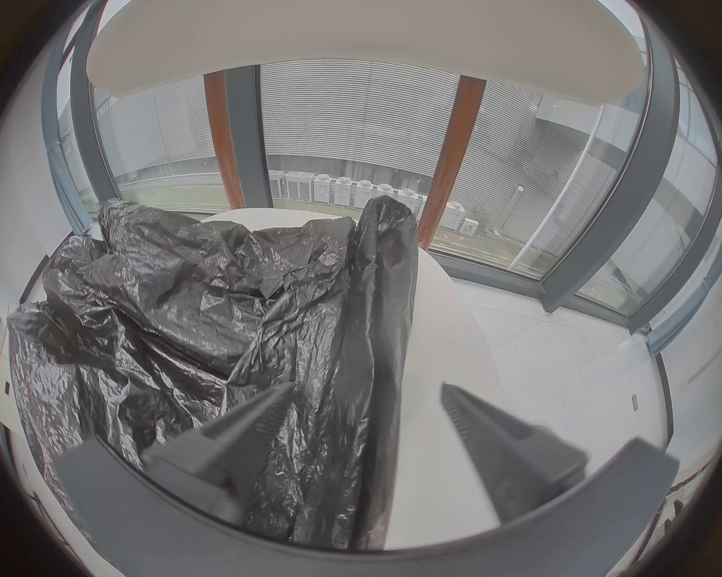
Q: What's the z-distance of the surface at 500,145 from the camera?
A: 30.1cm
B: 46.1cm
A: B
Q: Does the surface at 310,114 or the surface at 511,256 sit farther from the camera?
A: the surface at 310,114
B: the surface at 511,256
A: B
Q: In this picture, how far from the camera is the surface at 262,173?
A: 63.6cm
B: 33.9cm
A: A
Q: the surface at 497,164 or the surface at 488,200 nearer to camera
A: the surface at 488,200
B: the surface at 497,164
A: B
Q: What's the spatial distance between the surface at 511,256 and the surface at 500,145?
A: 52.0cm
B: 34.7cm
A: A
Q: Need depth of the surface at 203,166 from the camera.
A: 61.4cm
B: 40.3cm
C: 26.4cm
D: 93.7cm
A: A
